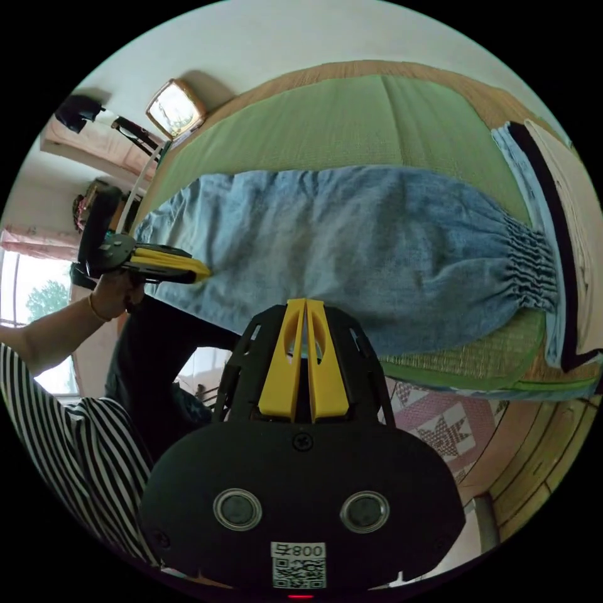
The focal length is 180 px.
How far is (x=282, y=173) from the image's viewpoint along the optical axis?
0.804ft

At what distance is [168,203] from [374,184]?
589 millimetres

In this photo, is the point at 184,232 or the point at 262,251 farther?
the point at 184,232

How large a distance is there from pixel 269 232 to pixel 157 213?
53.3cm

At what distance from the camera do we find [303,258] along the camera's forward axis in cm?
22.1

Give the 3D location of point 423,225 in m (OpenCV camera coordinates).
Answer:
(0.145, -0.100, 0.173)

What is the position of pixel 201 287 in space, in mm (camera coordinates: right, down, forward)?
(-181, -34, 281)

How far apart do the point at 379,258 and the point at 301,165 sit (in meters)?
0.22

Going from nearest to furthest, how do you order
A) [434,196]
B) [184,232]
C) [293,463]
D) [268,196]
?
1. [293,463]
2. [434,196]
3. [268,196]
4. [184,232]

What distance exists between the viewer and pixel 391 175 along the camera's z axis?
185 millimetres

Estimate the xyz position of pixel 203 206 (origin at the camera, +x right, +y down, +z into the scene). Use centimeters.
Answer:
(-22.8, -22.7, 32.3)

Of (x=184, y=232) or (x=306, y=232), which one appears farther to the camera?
(x=184, y=232)

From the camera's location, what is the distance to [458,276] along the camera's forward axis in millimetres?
152

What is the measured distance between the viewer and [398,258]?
0.18 metres

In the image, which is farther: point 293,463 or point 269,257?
point 269,257

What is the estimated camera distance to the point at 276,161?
0.904ft

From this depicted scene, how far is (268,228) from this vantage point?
0.24 m

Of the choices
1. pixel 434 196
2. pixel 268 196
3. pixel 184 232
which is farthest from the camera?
pixel 184 232

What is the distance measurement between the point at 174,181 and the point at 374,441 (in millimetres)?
905

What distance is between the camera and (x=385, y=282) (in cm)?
18.6

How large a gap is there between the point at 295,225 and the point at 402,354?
0.700 ft

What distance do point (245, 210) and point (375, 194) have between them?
0.688 ft

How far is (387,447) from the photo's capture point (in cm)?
4.2
